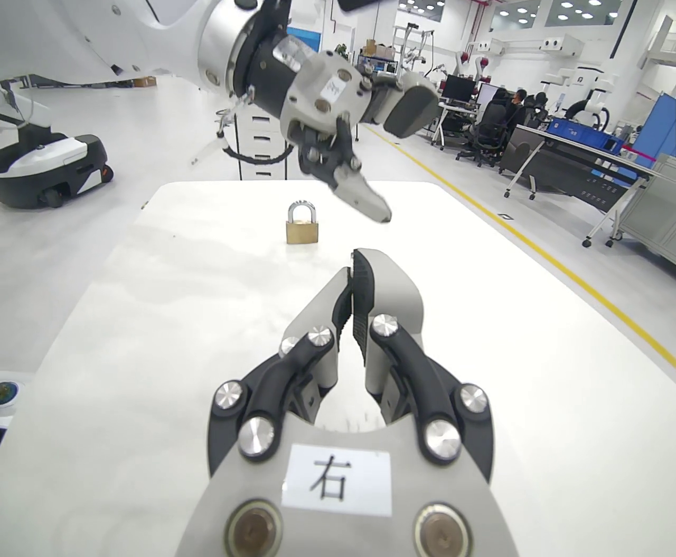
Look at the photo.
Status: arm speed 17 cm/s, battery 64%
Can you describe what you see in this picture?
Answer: A padlock sits on a white table in front of my gripper, with another robot arm reaching in from above and a bright lab with desks and chairs behind.
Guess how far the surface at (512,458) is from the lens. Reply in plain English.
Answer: From where the picture was taken, the surface at (512,458) is about 16.6 centimetres away.
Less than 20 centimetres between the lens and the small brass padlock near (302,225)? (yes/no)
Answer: no
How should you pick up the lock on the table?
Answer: Close the fingers gently on the two sides of its body and lift it straight up.
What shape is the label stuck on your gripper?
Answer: A rectangle
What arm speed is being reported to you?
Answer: The reported arm speed is 17 cm/s.
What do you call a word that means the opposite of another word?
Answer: An antonym
